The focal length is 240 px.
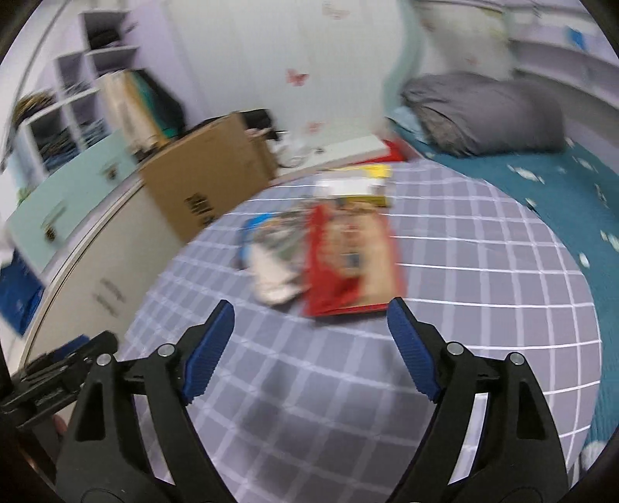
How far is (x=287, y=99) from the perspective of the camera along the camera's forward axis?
1.295 metres

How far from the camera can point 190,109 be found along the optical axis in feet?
3.985

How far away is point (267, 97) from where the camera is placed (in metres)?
1.279

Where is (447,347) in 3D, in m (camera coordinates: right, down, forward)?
(0.050, 0.040, 0.070)

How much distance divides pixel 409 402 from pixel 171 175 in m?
1.039

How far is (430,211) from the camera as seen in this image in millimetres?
255

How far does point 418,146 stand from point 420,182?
0.912 meters

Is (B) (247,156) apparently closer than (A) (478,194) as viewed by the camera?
No

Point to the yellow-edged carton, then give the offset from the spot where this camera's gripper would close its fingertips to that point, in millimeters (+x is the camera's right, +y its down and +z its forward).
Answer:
(354, 186), offset (53, -100, 155)

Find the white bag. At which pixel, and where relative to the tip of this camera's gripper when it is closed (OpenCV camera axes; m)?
(271,271), offset (-0.038, -0.005, 0.090)

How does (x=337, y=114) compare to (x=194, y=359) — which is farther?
(x=337, y=114)

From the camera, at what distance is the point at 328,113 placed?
4.439 ft

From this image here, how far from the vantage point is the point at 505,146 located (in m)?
0.729

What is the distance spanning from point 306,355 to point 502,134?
111.7 centimetres

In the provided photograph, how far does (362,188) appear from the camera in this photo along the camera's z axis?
11.08 inches

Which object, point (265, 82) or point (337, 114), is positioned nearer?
point (265, 82)

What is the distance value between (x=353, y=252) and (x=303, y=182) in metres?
0.252

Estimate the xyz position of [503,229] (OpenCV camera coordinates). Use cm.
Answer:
(20.8, -1.0, 19.5)

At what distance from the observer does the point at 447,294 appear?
17.3 centimetres

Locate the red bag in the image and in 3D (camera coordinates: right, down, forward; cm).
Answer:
(350, 257), at (3.1, 1.5, 18.6)
